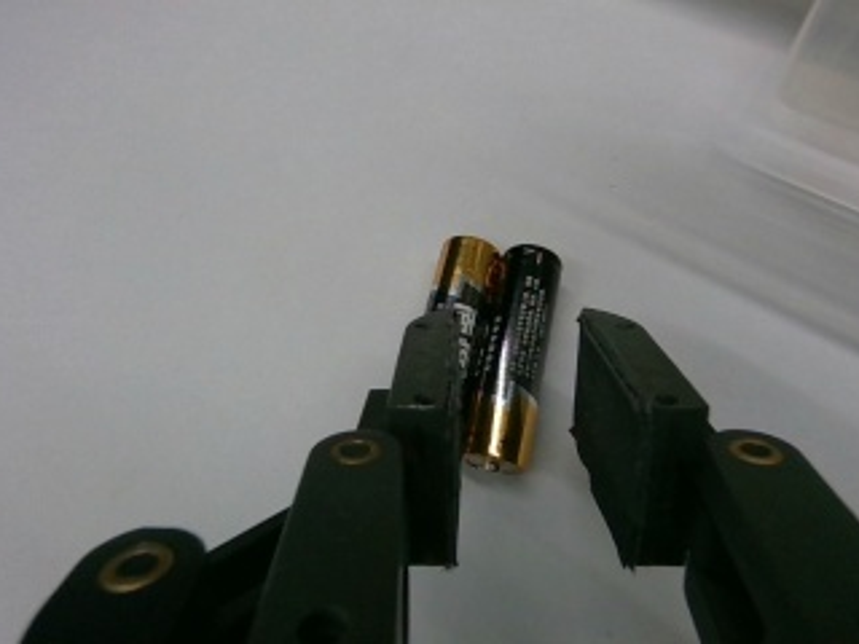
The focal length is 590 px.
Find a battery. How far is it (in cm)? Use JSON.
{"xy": [503, 409], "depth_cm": 11.8}
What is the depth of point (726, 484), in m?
0.06
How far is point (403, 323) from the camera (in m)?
0.14
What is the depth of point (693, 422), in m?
0.07
